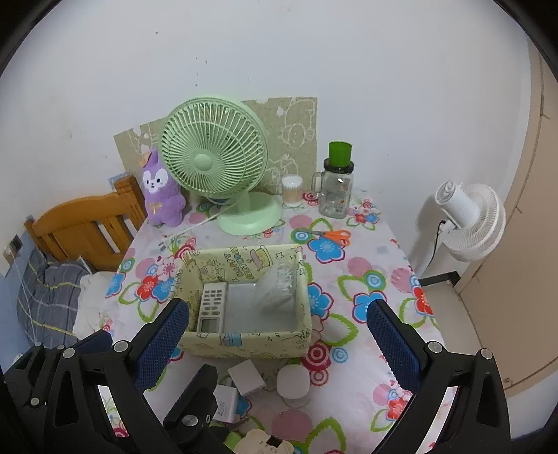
Q: From the camera, how far is point [283, 205]?
[A] 594 mm [B] 223 mm [C] 364 mm [D] 136 mm
A: A
Q: From the camera, how far is point [285, 95]?
[A] 3114 mm [B] 863 mm [C] 454 mm [D] 1640 mm
A: C
Q: From the camera, how far is point [341, 343]?
[A] 308 mm [B] 150 mm [C] 1293 mm [D] 631 mm
A: A
Q: From the camera, how far is point [280, 195]?
[A] 632 mm [B] 2579 mm [C] 5209 mm [D] 1277 mm
A: A
Q: From the camera, how far is point [268, 194]?
[A] 370 mm [B] 604 mm
A: B
